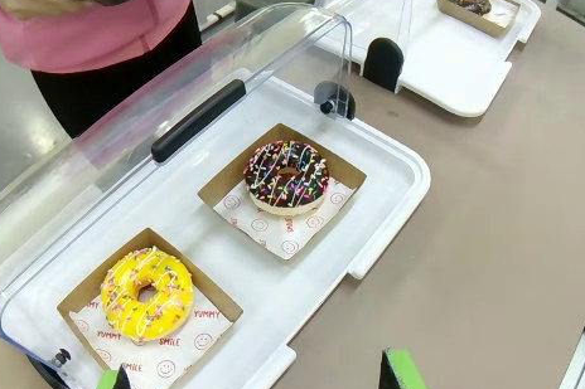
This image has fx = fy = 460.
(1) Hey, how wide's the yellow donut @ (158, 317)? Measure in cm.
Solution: About 9.2 cm.
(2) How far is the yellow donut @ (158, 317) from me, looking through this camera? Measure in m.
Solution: The camera is 0.421 m from the yellow donut @ (158, 317).
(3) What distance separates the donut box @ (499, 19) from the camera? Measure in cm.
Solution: Roughly 69.3 cm from the viewpoint.
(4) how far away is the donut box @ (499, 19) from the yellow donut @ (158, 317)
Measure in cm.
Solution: Best guess: 78.2 cm.
